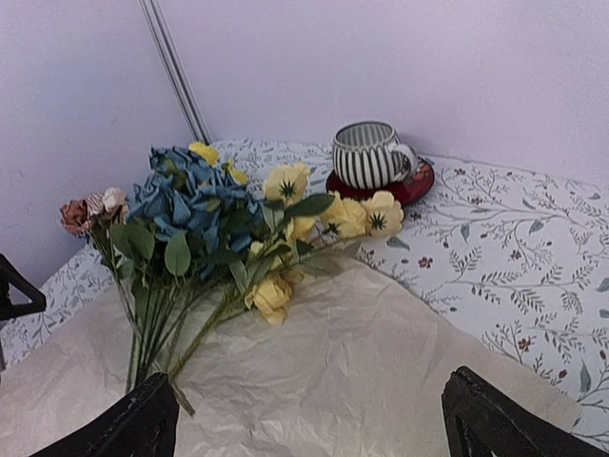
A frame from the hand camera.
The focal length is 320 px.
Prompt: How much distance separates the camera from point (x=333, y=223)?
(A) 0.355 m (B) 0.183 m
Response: (A) 0.355 m

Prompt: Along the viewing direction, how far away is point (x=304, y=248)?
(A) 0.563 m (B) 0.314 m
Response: (B) 0.314 m

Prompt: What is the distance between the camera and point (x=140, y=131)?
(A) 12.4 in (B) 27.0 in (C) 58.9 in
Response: (B) 27.0 in

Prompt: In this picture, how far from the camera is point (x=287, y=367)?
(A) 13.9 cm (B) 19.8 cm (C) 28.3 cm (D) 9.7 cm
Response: (C) 28.3 cm

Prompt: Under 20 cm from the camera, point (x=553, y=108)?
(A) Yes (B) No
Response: (B) No

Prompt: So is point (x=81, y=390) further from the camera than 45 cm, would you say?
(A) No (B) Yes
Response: (A) No

